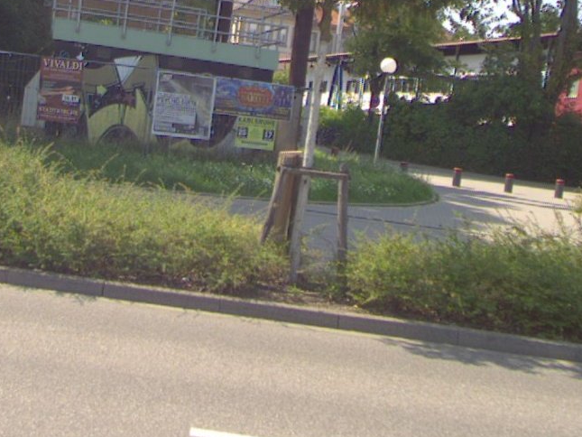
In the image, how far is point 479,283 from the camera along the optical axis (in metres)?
8.38

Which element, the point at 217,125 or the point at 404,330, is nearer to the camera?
the point at 404,330

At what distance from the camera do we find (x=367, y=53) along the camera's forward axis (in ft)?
158

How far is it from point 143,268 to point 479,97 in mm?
34762

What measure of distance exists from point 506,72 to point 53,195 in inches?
1400

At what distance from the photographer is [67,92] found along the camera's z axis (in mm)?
16737

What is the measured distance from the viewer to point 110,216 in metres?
7.93

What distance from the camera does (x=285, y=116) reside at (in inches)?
711

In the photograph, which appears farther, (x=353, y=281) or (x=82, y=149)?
(x=82, y=149)

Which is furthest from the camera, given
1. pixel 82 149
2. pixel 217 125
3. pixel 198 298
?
pixel 217 125

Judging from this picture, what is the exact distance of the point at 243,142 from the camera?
17.8 m

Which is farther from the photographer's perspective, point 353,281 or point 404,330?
point 353,281

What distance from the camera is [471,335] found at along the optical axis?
25.5 ft

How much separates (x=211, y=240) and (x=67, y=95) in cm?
979

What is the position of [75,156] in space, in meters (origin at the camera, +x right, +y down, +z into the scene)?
(-3.93, -1.08, 15.80)

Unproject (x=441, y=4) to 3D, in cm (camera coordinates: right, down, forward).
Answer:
(135, -188, 824)

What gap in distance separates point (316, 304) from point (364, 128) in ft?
131

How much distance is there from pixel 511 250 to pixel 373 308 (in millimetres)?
1790

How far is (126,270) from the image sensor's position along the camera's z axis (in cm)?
824

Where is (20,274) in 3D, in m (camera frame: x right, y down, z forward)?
(-2.33, 0.47, 7.47)

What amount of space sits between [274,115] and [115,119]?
3.28 metres

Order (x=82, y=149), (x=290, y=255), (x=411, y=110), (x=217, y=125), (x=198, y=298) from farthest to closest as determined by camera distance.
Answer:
(x=411, y=110) > (x=217, y=125) > (x=82, y=149) > (x=290, y=255) > (x=198, y=298)

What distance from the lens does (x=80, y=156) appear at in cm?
1557
